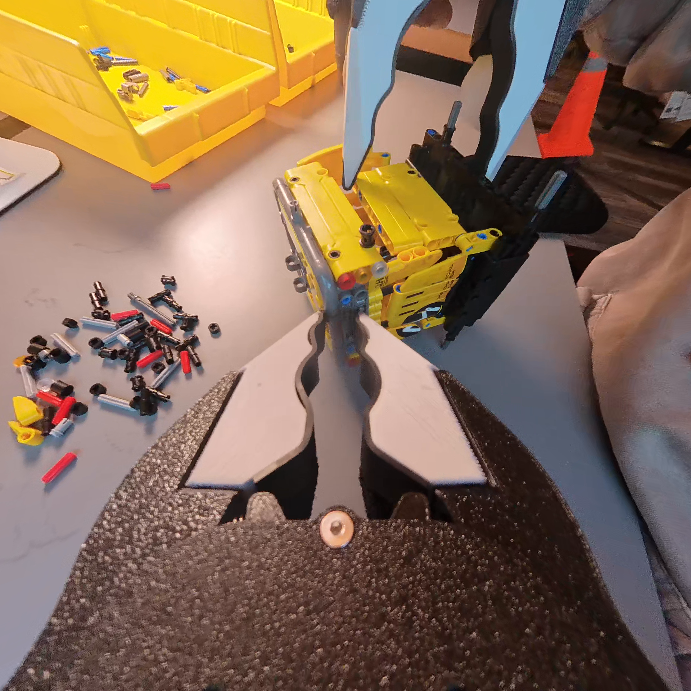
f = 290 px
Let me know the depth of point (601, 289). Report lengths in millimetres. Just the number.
290
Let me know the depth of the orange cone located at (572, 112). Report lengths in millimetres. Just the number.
1782
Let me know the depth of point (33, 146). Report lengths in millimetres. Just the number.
280
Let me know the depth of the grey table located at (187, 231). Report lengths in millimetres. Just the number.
259
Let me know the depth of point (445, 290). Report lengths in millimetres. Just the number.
168
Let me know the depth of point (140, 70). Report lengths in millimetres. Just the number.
368
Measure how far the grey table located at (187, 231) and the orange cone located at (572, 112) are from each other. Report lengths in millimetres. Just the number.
2540
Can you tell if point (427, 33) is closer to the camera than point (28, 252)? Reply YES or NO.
NO
